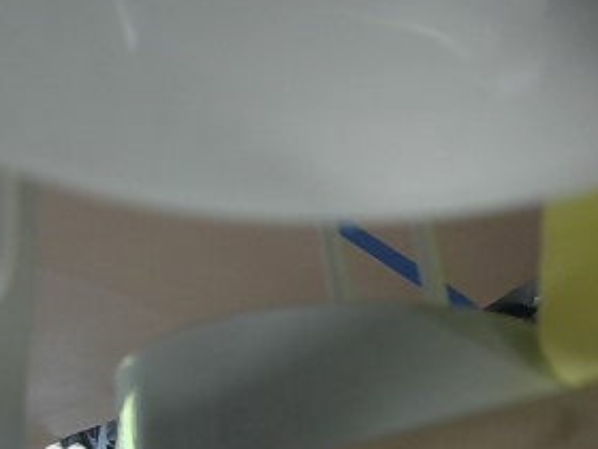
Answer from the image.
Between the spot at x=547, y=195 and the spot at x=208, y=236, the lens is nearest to the spot at x=547, y=195.
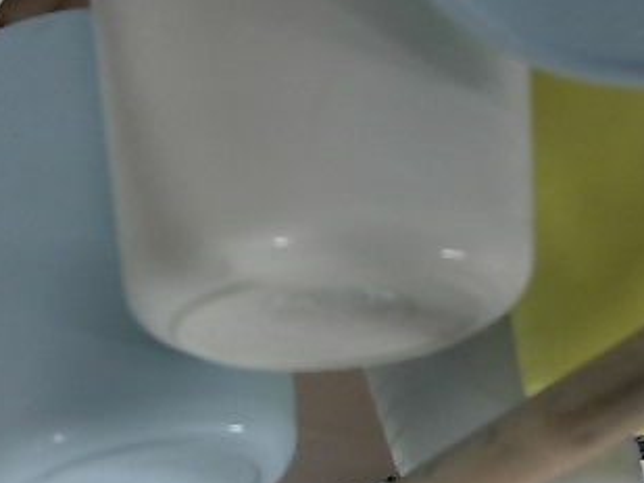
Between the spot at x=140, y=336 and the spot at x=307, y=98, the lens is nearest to the spot at x=307, y=98.
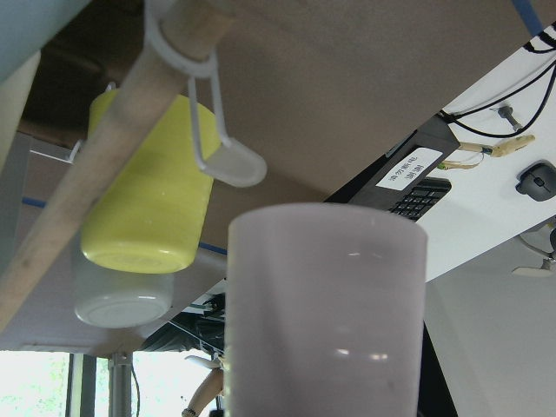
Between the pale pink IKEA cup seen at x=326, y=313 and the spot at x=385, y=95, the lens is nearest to the pale pink IKEA cup seen at x=326, y=313.
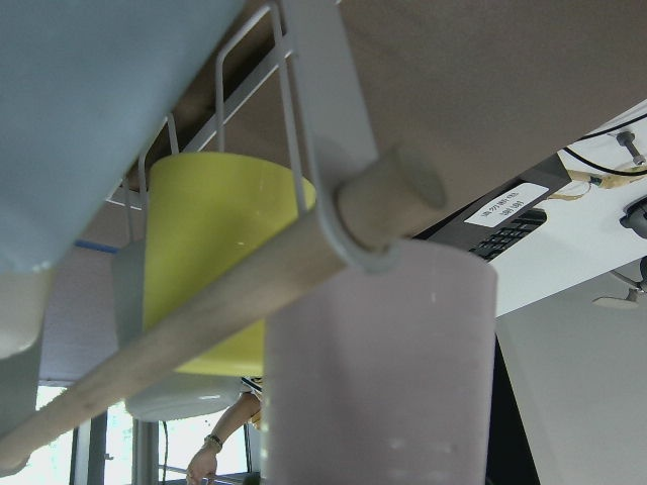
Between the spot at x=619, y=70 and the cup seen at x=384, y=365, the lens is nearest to the cup seen at x=384, y=365.
